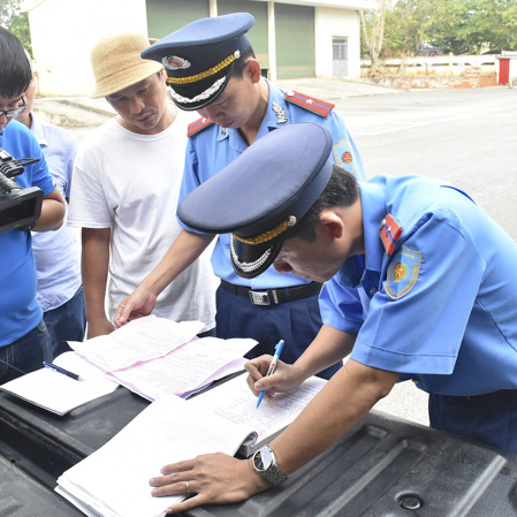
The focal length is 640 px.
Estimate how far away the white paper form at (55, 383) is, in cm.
148.2
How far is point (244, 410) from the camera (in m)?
1.417
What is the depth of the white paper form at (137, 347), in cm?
173.2
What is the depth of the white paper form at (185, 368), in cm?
157.4
